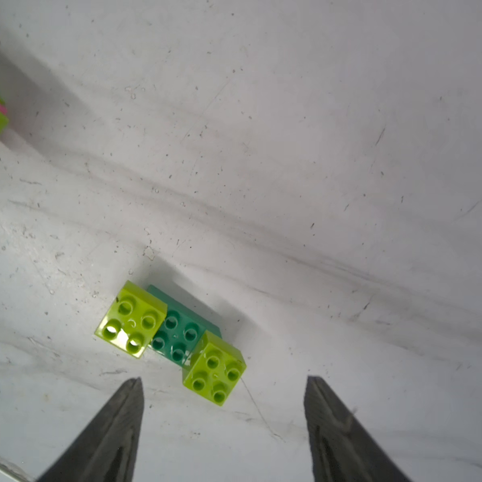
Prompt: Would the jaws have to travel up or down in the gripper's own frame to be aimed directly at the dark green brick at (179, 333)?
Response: down

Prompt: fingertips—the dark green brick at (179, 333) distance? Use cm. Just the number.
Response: 9.8

